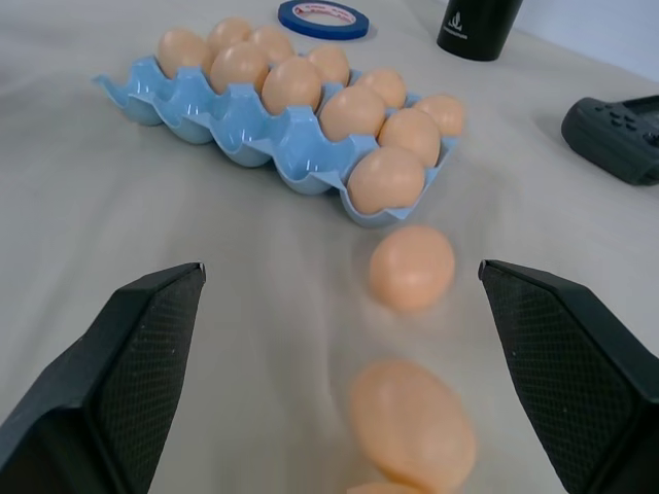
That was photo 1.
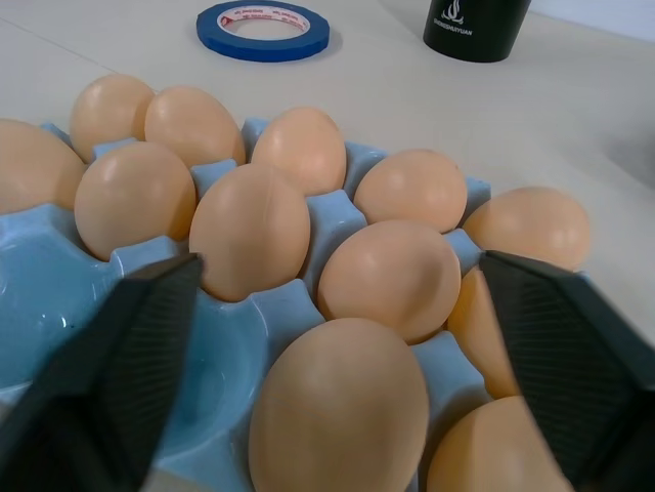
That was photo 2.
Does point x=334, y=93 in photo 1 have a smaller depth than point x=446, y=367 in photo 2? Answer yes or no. no
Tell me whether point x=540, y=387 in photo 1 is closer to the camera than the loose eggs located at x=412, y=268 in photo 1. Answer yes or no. yes
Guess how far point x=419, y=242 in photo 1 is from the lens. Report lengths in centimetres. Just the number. 19.9
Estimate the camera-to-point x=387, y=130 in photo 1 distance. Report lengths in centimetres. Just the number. 26.5
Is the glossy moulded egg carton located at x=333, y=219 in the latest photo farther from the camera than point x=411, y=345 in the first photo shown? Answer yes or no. no
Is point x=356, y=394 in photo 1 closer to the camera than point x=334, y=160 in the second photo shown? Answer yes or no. yes
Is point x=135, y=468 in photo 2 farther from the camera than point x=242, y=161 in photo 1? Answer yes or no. no
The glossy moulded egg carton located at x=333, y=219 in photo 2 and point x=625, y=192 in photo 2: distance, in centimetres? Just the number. 20.1
